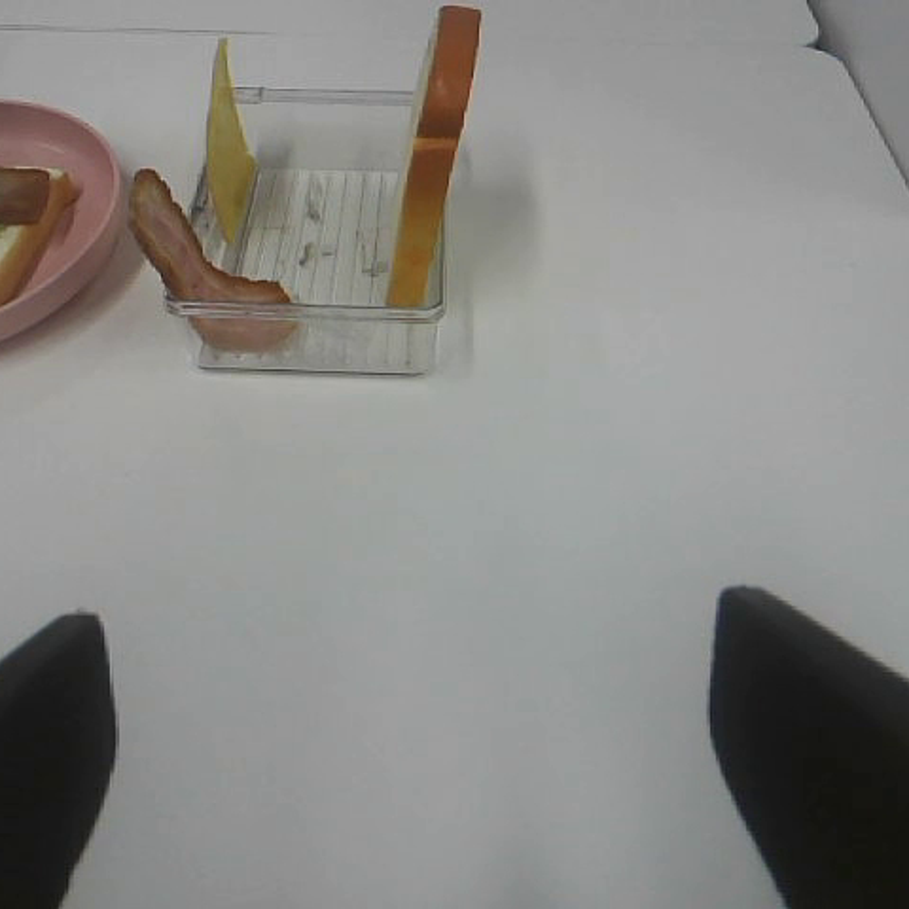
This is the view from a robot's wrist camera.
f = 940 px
Question: In which direction and by how much should the end effector translate sideways to align with the thick bread slice at (442, 99) in cm? Tell me briefly.
Answer: My estimate is 2.7 cm to the right.

Question: What forward distance along the approach axis separates the fingertips from the thick bread slice at (442, 99) in cm? Tell me briefly.
Answer: Estimated 34.4 cm.

Question: What's the image-vertical offset of the thick bread slice at (442, 99) from the gripper's line in the wrist camera in cm? Tell me briefly.
Answer: Moving 5.5 cm up aligns it.

